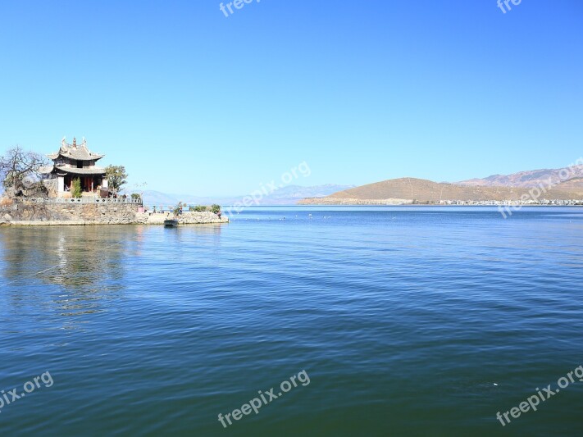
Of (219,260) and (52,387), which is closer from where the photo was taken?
(52,387)

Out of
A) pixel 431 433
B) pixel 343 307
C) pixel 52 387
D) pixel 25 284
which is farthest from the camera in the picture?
pixel 25 284

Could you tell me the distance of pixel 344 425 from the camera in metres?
8.22

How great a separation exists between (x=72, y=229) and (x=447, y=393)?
70.8 m

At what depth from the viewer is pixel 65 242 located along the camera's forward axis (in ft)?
149

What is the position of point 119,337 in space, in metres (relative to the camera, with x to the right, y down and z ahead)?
(-5.70, 3.94, 13.46)

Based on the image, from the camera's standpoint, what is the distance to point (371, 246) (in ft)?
142

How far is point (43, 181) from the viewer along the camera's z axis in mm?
78415

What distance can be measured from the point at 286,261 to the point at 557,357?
72.1 ft

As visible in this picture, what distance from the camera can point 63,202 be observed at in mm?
74131

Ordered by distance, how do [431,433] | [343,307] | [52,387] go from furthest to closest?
1. [343,307]
2. [52,387]
3. [431,433]

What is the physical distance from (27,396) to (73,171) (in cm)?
7762

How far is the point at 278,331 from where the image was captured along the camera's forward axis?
1409 centimetres

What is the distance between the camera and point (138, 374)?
1054cm

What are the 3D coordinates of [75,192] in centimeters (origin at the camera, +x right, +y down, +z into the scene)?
(-4088, -491, 7664)

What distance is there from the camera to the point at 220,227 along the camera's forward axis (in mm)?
78114

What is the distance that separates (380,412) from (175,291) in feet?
47.6

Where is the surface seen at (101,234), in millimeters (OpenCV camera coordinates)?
(-26348, 2301, 56264)

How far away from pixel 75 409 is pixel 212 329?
590 centimetres

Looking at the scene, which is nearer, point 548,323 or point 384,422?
point 384,422

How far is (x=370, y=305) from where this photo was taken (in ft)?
57.8

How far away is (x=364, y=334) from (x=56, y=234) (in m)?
55.9

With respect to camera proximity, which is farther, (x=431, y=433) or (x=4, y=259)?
(x=4, y=259)
